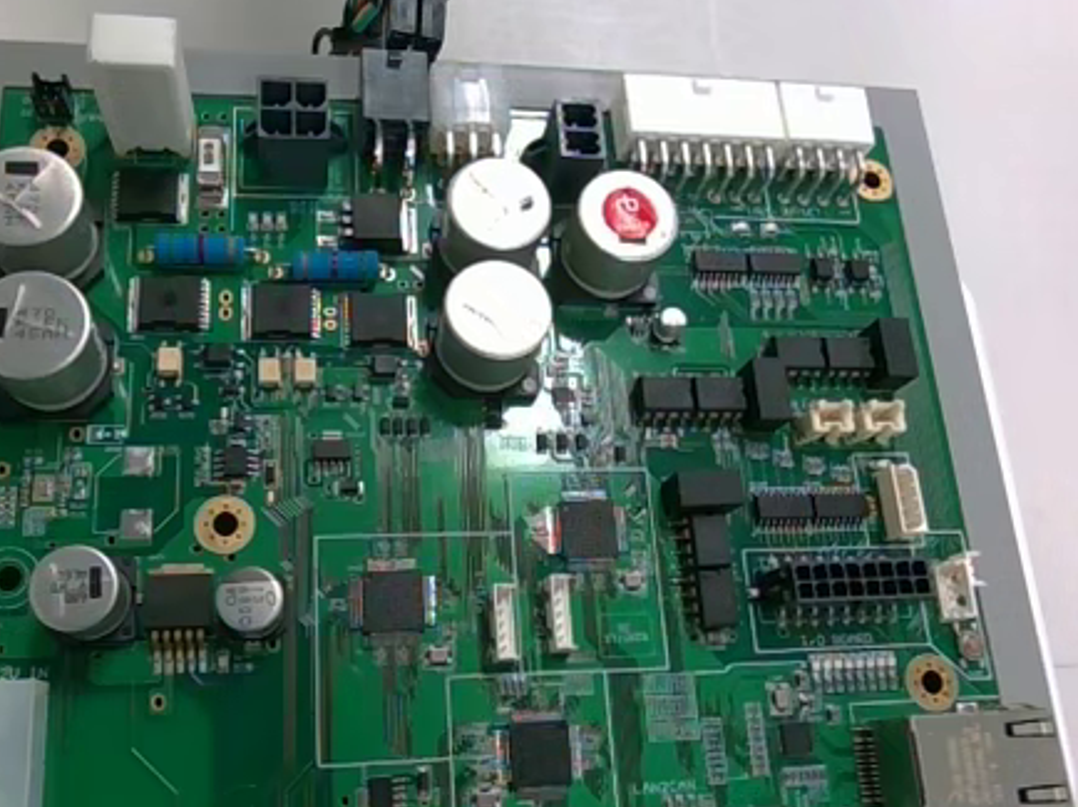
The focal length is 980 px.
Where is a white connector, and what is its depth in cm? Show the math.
Pixel: (902, 502)
Endpoints: (895, 465), (908, 539)
Apparent size = sqrt((908 - 895)^2 + (539 - 465)^2) = 75 px
Actual size: about 1.3 cm
Distance from the camera = focal length * actual size / apparent size = 980 * 1.3 / 75 = 17.0 cm
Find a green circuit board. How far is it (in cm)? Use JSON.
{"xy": [753, 684], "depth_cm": 16.2}
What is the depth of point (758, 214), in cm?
19.0
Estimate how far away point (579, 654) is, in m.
0.159
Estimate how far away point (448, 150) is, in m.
0.175
